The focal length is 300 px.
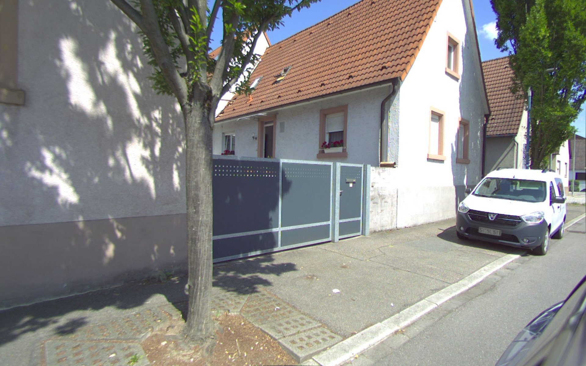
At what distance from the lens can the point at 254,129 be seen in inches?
536

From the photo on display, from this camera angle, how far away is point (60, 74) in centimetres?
337

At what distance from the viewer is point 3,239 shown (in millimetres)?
3100

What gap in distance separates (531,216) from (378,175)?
126 inches

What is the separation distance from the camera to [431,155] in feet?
30.9

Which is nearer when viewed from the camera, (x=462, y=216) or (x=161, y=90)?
(x=161, y=90)

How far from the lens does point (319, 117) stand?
10.6 meters

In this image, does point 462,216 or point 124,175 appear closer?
point 124,175

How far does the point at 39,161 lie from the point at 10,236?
793mm

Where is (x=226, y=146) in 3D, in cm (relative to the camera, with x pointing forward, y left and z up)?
(1598, 328, 169)

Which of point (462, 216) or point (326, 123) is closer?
point (462, 216)

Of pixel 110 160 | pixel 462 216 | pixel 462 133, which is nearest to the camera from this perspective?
pixel 110 160

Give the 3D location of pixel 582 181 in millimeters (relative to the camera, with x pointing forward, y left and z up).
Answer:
(42324, -40991, -336)

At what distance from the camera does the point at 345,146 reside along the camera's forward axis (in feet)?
31.7

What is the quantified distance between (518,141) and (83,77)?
19.6 m

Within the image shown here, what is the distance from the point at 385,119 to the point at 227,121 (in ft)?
29.8

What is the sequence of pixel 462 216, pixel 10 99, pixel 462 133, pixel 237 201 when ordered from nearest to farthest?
pixel 10 99 < pixel 237 201 < pixel 462 216 < pixel 462 133

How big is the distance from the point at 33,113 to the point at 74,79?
0.55m

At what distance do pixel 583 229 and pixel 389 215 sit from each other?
6703mm

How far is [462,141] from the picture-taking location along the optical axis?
459 inches

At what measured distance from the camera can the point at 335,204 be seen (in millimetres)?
6693

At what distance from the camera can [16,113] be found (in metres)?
3.14

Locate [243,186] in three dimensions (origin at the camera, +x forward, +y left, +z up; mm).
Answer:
(5152, 771, -116)
